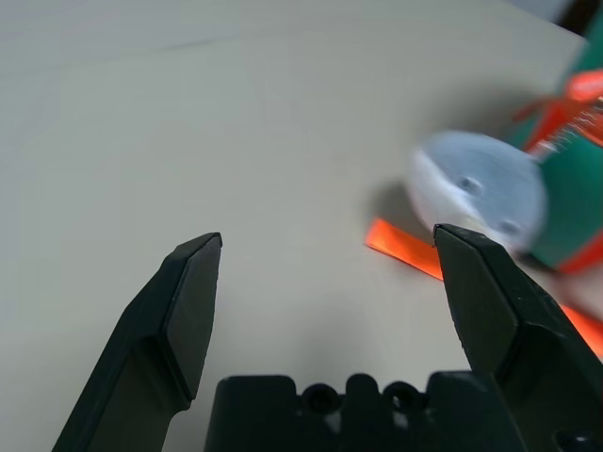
(1) Which of the spot at 122,393 or the spot at 460,270 is the shorter distance from the camera?
Solution: the spot at 122,393
(2) Quick check: how far is the spot at 122,393 from the spot at 440,396 (centimeters)?
Solution: 5.8 centimeters
(3) Work out how far the spot at 533,395 is from the camera's viewpoint. [centimeters]
Solution: 7.5 centimeters
(4) If I'm looking through this camera, how far away is the spot at 440,396 (centimeters)?
Solution: 6.1 centimeters
(5) Give me the range from the camera to the spot at 467,198. [centimeters]
Solution: 20.3 centimeters
(6) How far does the spot at 460,270 sit from the spot at 563,404 (centimeters)?
Solution: 4.3 centimeters
